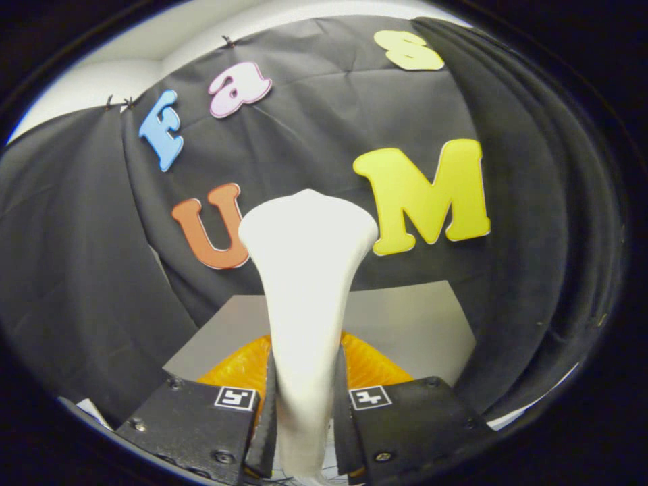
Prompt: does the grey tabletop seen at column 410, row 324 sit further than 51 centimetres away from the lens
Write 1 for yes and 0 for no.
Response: 0

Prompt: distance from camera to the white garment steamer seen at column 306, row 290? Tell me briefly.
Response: I'd say 11.6 centimetres.

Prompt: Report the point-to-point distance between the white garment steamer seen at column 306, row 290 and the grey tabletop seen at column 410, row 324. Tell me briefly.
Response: Estimated: 27.4 centimetres.

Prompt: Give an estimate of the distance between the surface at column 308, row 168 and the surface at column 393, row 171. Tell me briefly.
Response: They're about 21.2 centimetres apart.

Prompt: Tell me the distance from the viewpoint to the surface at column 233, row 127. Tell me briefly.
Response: It's roughly 48.0 centimetres from the lens.

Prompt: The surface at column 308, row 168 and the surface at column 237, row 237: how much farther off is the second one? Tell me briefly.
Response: The surface at column 237, row 237 is farther by 10.2 centimetres.

